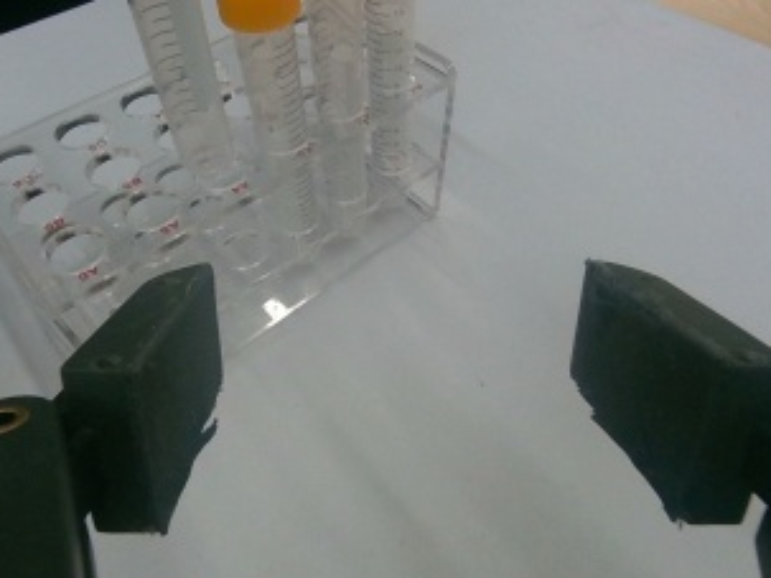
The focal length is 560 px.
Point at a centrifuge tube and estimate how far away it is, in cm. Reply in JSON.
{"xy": [393, 44], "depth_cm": 18.0}
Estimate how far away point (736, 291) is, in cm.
22.1
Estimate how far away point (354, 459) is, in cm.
18.8
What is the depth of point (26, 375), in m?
0.211
